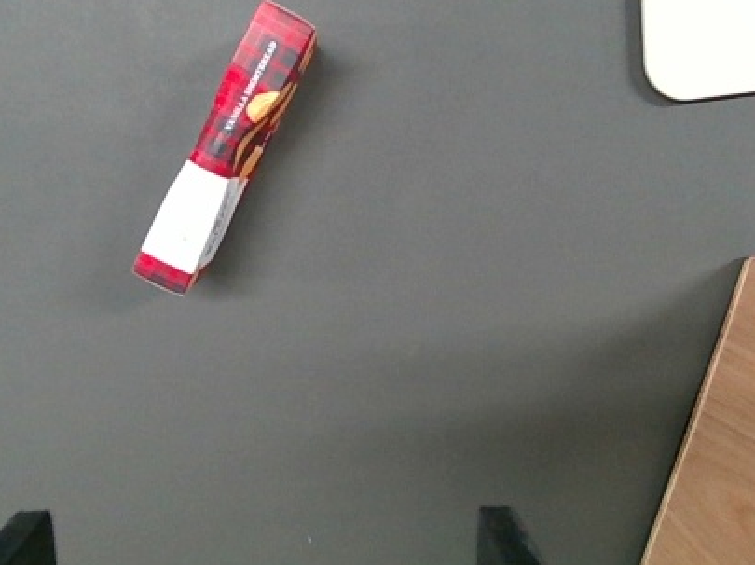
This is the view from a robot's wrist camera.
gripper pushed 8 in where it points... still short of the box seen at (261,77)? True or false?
True
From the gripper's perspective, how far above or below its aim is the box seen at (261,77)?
Up by 5.3 in
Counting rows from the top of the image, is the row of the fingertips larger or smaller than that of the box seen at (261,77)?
Larger
